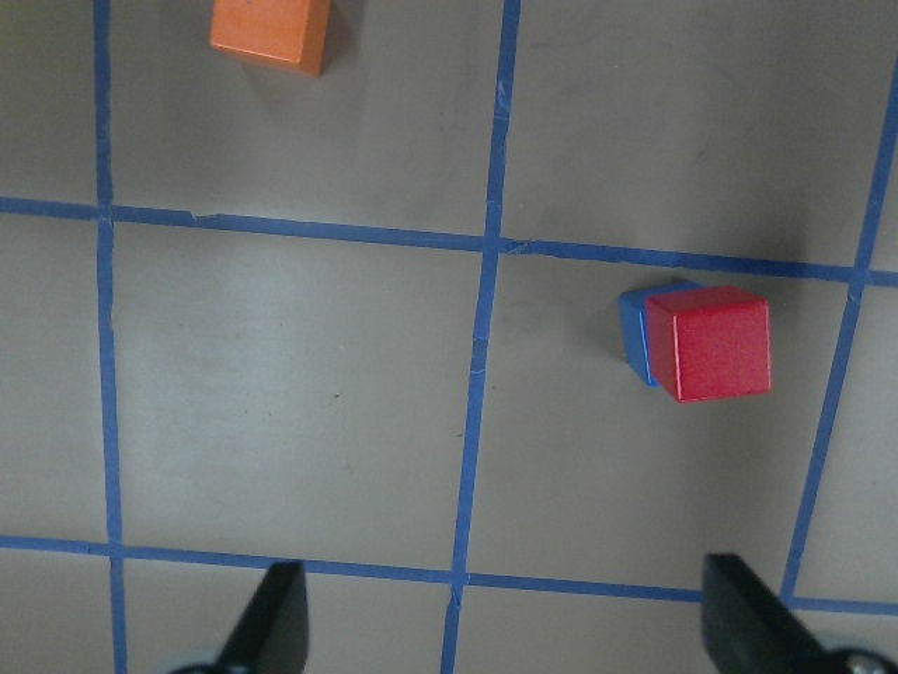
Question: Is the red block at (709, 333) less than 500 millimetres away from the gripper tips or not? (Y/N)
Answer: Y

